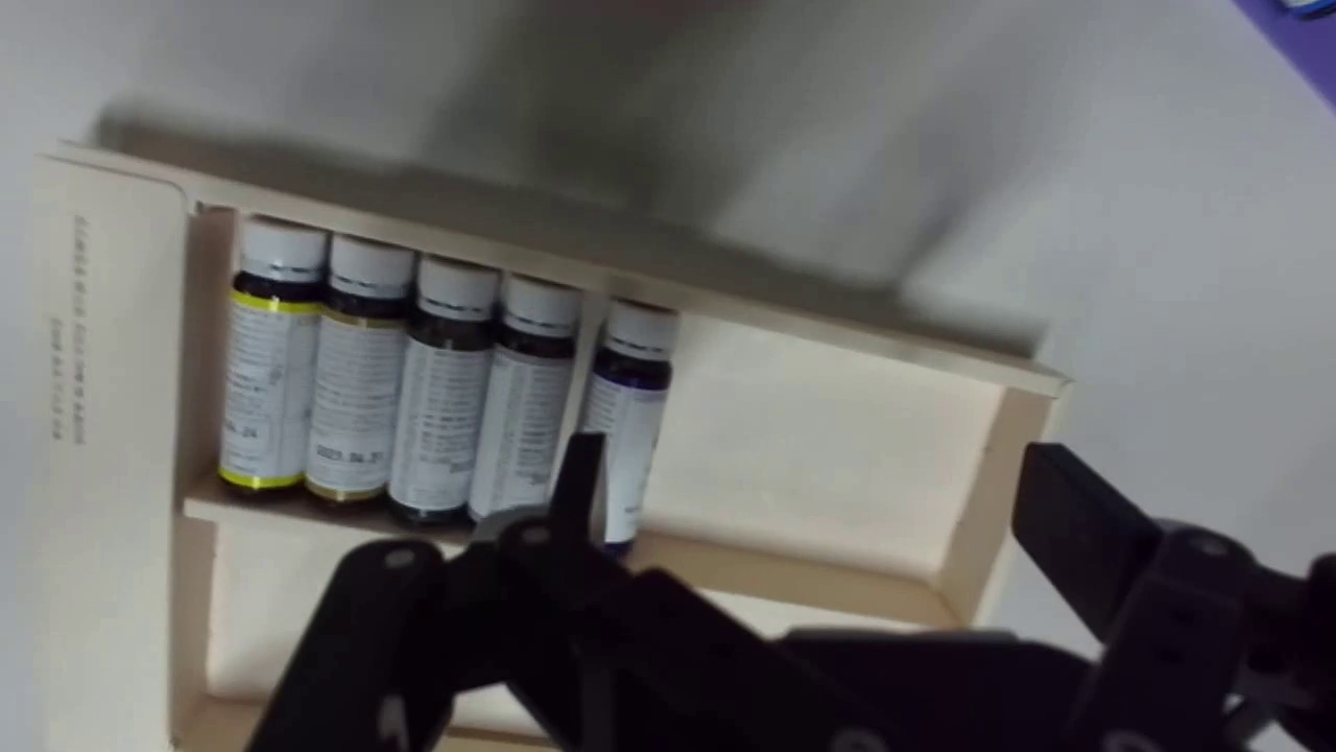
The bottle seen at (447, 361) measures 2.3 cm across.
From where the picture was taken, the bottle seen at (447, 361) is about 21.8 cm away.
The maximum extent of the bottle seen at (447, 361) is roughly 8.0 cm.
